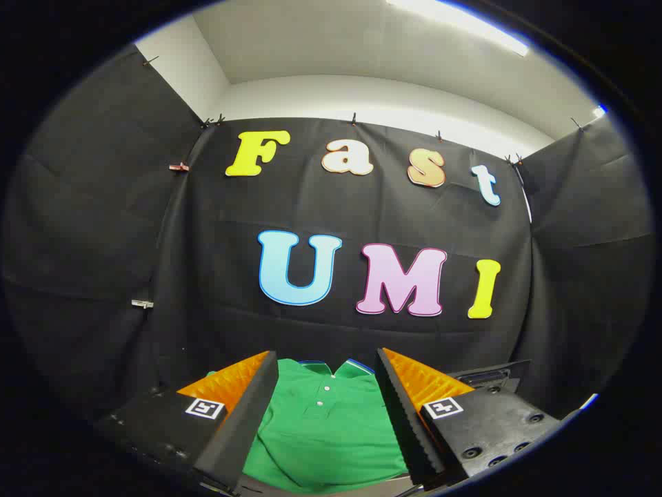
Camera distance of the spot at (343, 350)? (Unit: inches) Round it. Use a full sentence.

The range from the camera to the spot at (343, 350) is 33 in.

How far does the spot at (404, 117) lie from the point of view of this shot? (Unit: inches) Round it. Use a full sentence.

From the viewpoint of this photo, the spot at (404, 117) is 43 in away.

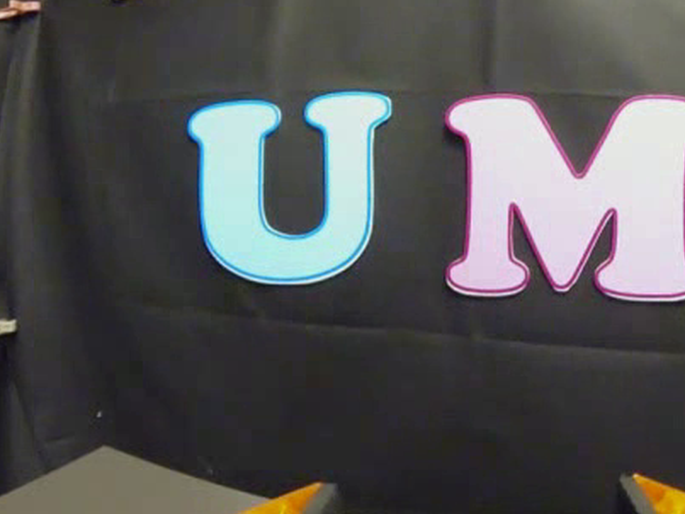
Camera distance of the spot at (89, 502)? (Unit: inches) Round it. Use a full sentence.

The range from the camera to the spot at (89, 502) is 16 in.

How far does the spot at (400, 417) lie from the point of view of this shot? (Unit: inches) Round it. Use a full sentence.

From the viewpoint of this photo, the spot at (400, 417) is 32 in away.

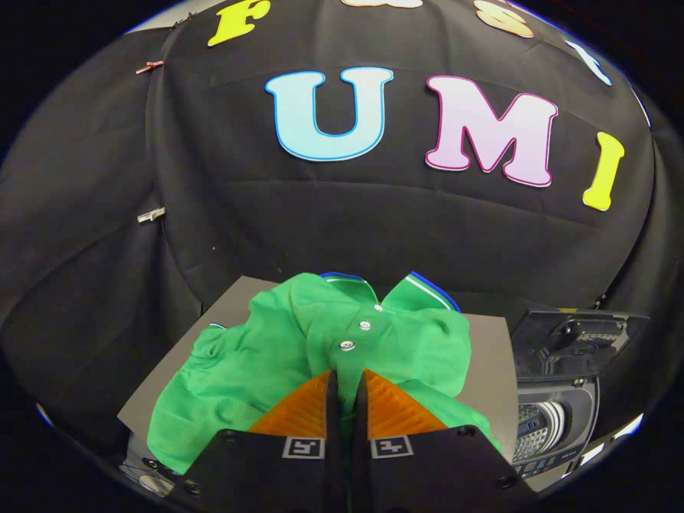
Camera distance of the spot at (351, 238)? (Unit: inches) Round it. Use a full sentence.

The range from the camera to the spot at (351, 238) is 33 in.

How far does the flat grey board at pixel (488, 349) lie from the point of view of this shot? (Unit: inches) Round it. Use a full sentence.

From the viewpoint of this photo, the flat grey board at pixel (488, 349) is 9 in away.

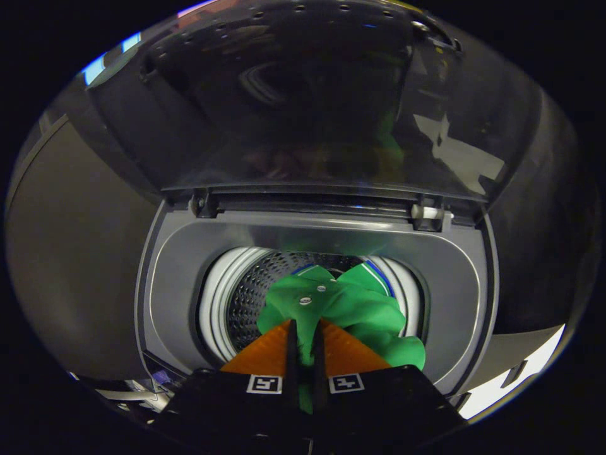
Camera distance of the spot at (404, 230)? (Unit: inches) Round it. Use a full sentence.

The range from the camera to the spot at (404, 230) is 7 in.

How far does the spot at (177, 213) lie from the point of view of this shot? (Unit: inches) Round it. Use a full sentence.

From the viewpoint of this photo, the spot at (177, 213) is 10 in away.

